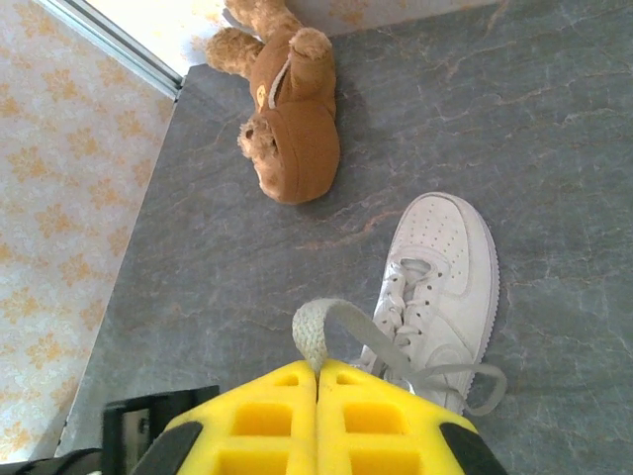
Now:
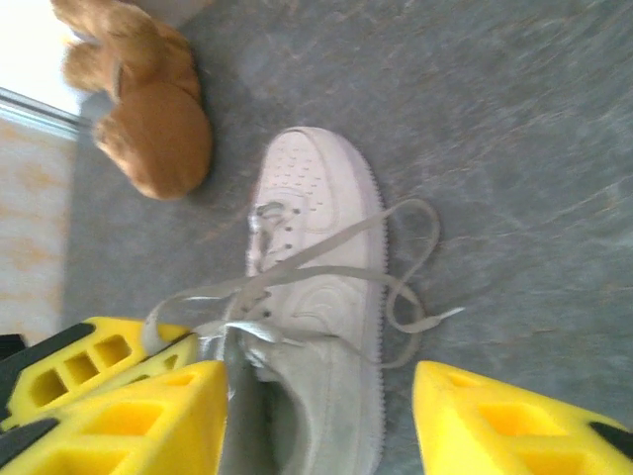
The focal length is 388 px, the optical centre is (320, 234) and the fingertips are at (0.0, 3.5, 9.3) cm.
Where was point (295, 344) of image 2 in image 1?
[427, 392]
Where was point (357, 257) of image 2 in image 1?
[476, 327]
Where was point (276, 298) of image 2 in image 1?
[415, 347]
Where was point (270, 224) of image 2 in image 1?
[411, 276]
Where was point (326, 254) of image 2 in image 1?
[455, 319]
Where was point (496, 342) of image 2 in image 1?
[577, 435]
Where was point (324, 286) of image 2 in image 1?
[451, 347]
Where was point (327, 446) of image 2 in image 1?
out of view
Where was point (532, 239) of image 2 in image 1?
out of view
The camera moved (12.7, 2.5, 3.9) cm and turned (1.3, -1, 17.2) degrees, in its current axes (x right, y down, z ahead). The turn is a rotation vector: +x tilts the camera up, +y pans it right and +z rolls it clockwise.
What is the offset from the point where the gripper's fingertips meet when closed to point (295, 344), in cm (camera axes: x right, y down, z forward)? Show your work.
In image 1: (427, 392)
Lens distortion: small
Corrected for the turn = (427, 392) rotated by (-1.3, 1, -17.2) degrees = (479, 363)
Disparity in x = 479 - 295 = 184 px
Pixels from centre = 479 - 320 = 159 px
Depth = (focal length * move right - pixels from centre * move ahead) / disparity = (388 * 12.7 - 159 * 3.9) / 184 = (4927.6 - 620.1) / 184 = 4307.5 / 184 = 23.4 cm
Right of the camera = (x - centre x) * depth / focal length = (295 - 320) * 23.4 / 388 = -1.5 cm
Down from the camera = (y - centre y) * depth / focal length = (344 - 234) * 23.4 / 388 = 6.6 cm
From the fingertips = (right, down, depth) - fingertips = (-1.5, 6.6, 23.4) - (0.0, 3.5, 9.3) = (-1.5, 3.1, 14.1) cm
If I closed now, would that point be between the fingertips? no
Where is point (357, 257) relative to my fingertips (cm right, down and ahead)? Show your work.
In image 1: (476, 327)
Lens distortion: small
Corrected for the turn = (476, 327) rotated by (-1.3, 1, -17.2) degrees = (507, 285)
Disparity in x = 507 - 357 = 150 px
Pixels from centre = 507 - 320 = 187 px
Depth = (focal length * move right - pixels from centre * move ahead) / disparity = (388 * 12.7 - 187 * 3.9) / 150 = (4927.6 - 729.3) / 150 = 4198.3 / 150 = 28.0 cm
Right of the camera = (x - centre x) * depth / focal length = (357 - 320) * 28.0 / 388 = 2.7 cm
Down from the camera = (y - centre y) * depth / focal length = (257 - 234) * 28.0 / 388 = 1.7 cm
From the fingertips = (right, down, depth) - fingertips = (2.7, 1.7, 28.0) - (0.0, 3.5, 9.3) = (2.7, -1.8, 18.7) cm
If I closed now, would that point be between the fingertips? no
